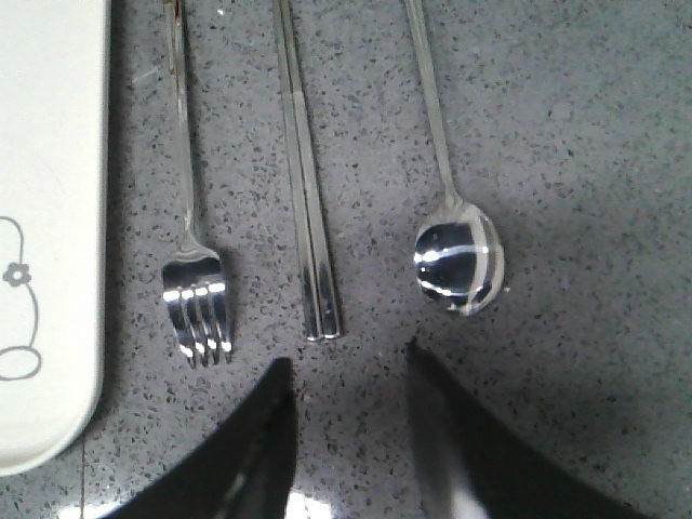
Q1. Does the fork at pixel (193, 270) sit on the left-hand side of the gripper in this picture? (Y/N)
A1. Y

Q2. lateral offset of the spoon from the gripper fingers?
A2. 4.4 cm right to line up with the spoon.

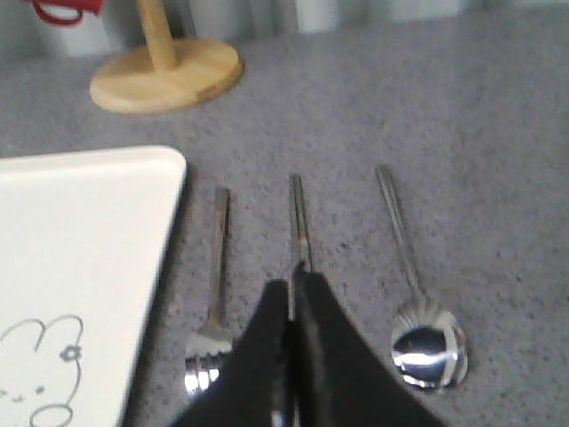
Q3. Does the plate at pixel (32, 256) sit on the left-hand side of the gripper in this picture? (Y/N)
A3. Y

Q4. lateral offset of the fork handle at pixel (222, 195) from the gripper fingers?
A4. 5.0 cm left to line up with the fork handle at pixel (222, 195).

